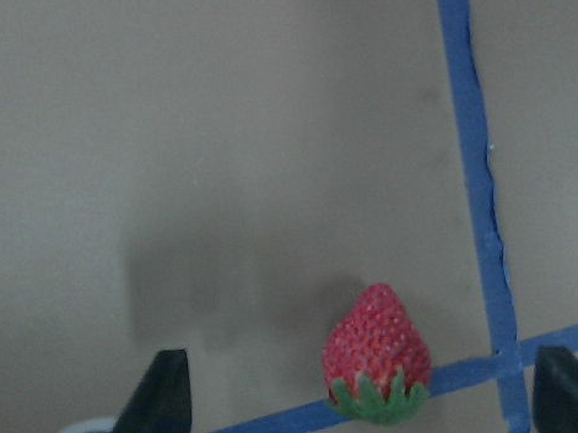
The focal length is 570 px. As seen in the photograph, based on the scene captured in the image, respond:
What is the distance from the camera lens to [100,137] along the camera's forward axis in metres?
0.161

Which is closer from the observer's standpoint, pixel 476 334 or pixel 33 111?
pixel 33 111

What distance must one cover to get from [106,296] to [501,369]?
0.422 feet

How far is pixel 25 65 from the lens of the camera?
0.156 meters

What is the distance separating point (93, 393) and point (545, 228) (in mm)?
149

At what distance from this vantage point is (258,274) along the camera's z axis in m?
0.172

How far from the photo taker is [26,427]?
0.557ft

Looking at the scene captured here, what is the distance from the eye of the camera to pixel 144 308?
0.555ft

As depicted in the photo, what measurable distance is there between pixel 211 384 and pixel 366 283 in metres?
0.056

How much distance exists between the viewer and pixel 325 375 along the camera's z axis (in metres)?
0.164

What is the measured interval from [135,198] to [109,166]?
11 millimetres

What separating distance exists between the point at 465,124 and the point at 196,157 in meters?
0.082

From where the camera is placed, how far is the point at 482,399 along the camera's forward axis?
0.189 meters

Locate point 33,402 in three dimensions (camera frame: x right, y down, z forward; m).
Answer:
(-0.074, 0.054, 0.169)

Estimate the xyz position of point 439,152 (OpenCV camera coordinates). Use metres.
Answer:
(0.046, -0.020, 0.174)

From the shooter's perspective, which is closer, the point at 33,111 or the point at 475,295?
the point at 33,111

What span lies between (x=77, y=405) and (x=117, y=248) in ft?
0.159

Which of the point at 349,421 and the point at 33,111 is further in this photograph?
the point at 349,421

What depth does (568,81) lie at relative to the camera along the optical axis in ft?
0.579

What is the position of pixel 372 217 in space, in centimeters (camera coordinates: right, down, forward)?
(2.6, 0.0, 17.5)

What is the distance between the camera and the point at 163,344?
0.563 ft
